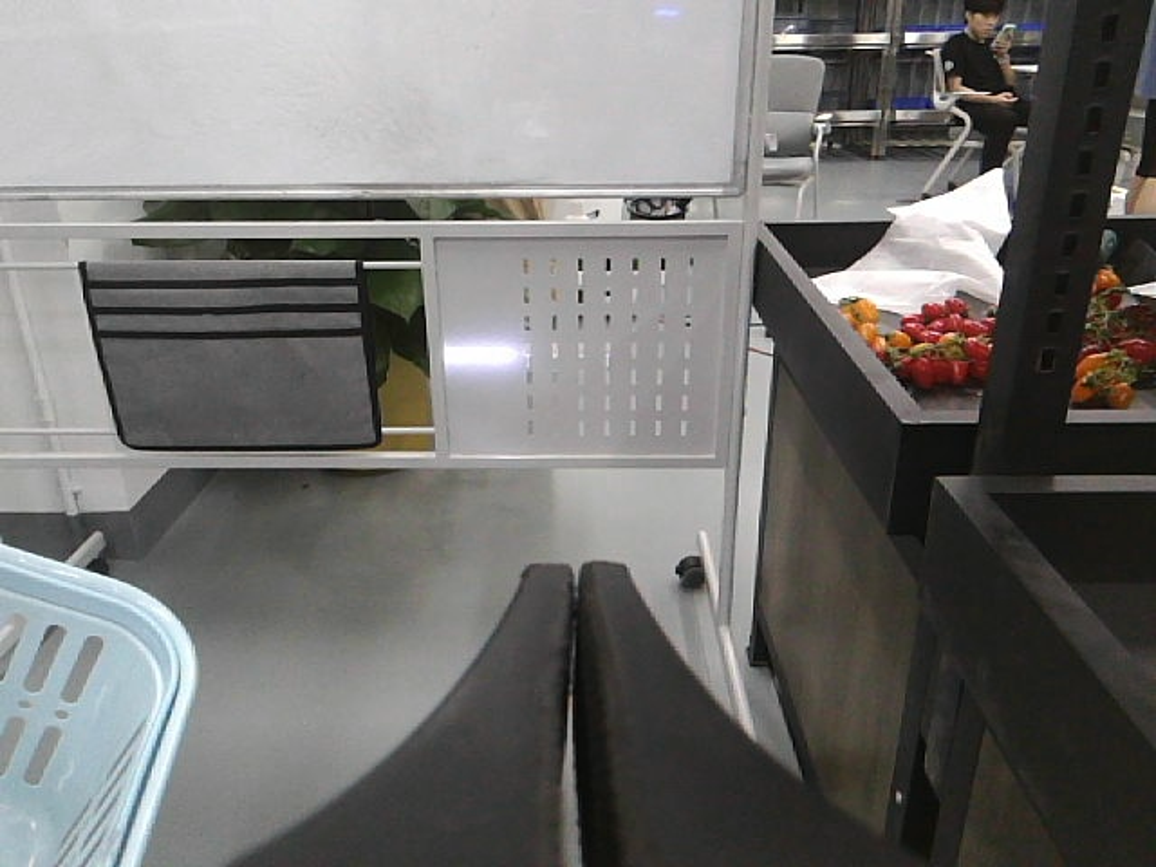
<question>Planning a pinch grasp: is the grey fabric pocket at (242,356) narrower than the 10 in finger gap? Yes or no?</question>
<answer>No.</answer>
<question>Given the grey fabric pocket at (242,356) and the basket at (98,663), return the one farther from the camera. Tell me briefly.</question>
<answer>The grey fabric pocket, I'd say.</answer>
